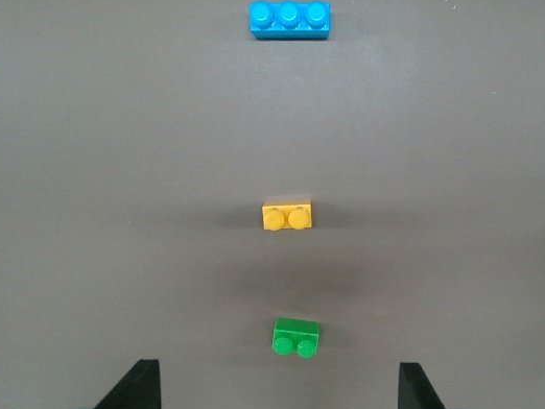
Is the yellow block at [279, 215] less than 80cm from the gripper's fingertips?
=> yes
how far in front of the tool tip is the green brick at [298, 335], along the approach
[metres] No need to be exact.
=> approx. 0.38m
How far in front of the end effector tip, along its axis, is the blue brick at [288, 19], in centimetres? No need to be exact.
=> approx. 32cm
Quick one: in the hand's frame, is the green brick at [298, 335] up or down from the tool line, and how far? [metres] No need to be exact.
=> 0.13m down
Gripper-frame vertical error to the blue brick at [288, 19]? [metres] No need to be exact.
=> 0.26m up
